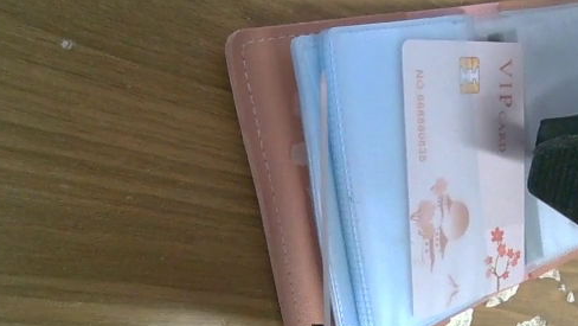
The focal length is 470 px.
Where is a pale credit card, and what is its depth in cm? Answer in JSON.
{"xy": [463, 87], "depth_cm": 14.6}
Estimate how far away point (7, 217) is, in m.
0.102
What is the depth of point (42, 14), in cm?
10.1
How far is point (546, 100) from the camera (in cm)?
16.9
